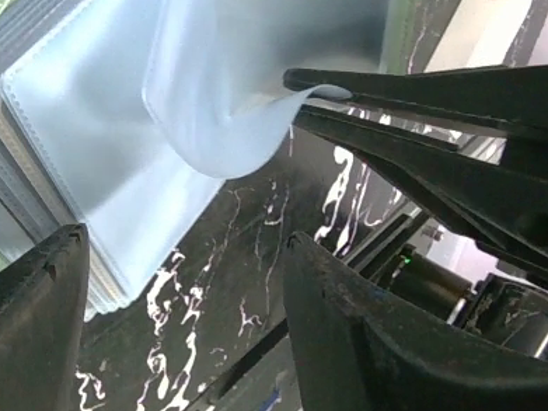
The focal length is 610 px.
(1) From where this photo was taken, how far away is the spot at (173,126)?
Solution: approx. 15.8 cm
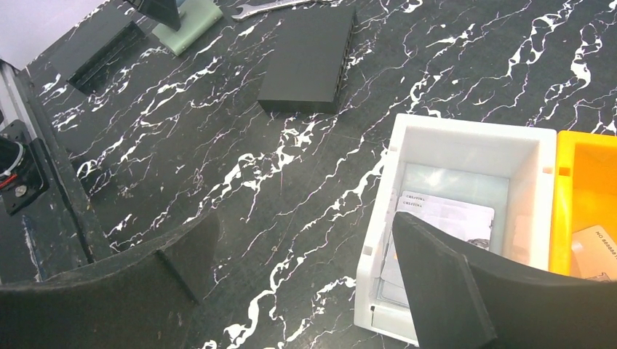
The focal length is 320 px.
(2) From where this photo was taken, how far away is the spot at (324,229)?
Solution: approx. 33.6 cm
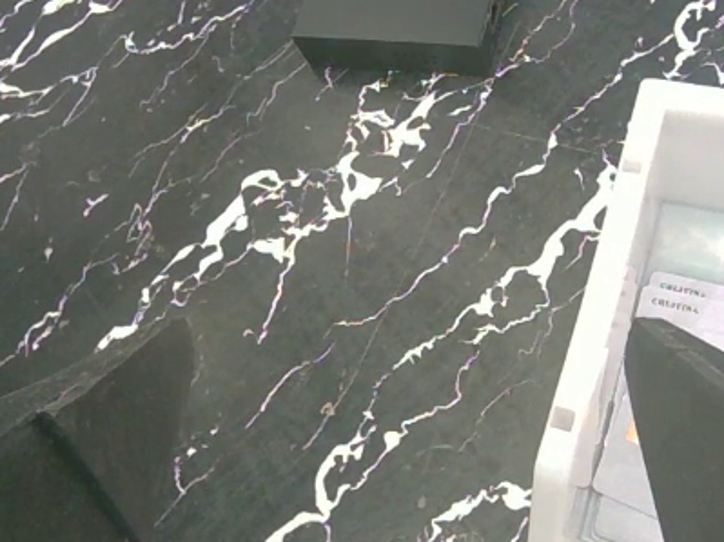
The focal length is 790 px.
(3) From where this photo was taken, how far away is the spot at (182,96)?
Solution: approx. 44.2 cm
